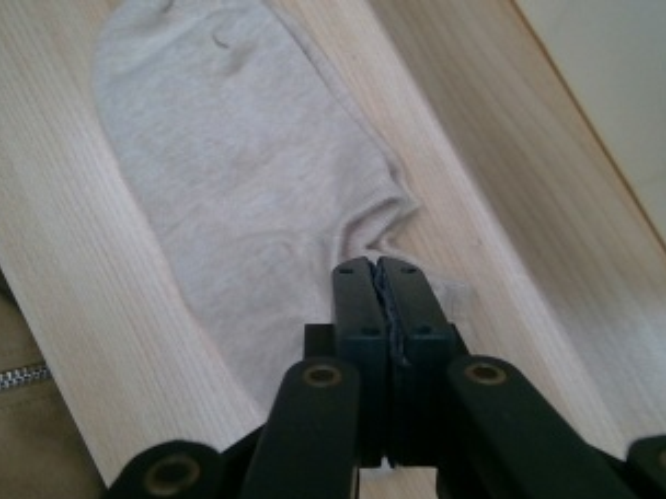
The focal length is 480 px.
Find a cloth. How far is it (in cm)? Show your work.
Location: (259, 169)
Edge pixels: (156, 231), (350, 100)
Size in the image = √((350 − 156)² + (231 − 100)²) = 234 px
True size ≈ 8.6 cm
Distance = focal length × true size / size in the image = 480 × 8.6 / 234 = 17.6 cm
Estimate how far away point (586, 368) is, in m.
0.164
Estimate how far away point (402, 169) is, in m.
0.170
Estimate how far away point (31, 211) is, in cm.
17.9
